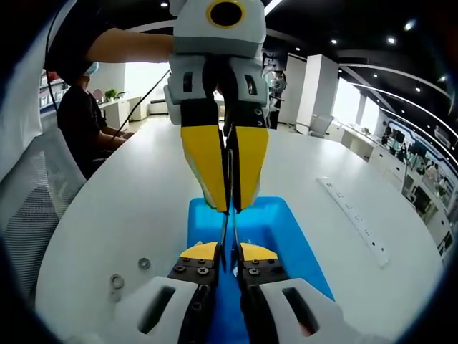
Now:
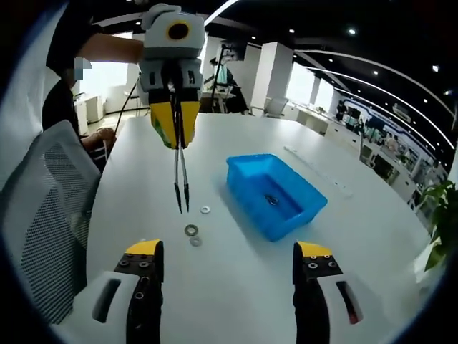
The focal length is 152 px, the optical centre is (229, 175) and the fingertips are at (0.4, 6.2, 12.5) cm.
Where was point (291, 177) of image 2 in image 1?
[294, 237]
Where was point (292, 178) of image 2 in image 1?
[295, 239]
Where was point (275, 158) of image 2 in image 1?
[283, 204]
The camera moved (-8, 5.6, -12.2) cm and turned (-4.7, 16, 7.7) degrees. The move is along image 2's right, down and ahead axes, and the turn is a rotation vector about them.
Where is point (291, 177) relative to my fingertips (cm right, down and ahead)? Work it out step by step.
Same point in image 1: (294, 237)
Lens distortion: too large to triangulate
Estimated depth ≈ 29.0 cm
Right of the camera ≈ 12.6 cm
Down from the camera ≈ 0.4 cm
Offset = (right, down, depth) - fingertips = (12.6, 0.4, 29.0) - (0.4, 6.2, 12.5) = (12.2, -5.8, 16.5) cm
Would closing now pinch that exact spot? no
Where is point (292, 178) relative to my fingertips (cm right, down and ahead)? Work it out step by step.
Same point in image 1: (295, 239)
Lens distortion: too large to triangulate
Estimated depth ≈ 28.7 cm
Right of the camera ≈ 12.6 cm
Down from the camera ≈ 0.5 cm
Offset = (right, down, depth) - fingertips = (12.6, 0.5, 28.7) - (0.4, 6.2, 12.5) = (12.2, -5.7, 16.2) cm
Would closing now pinch that exact spot? no
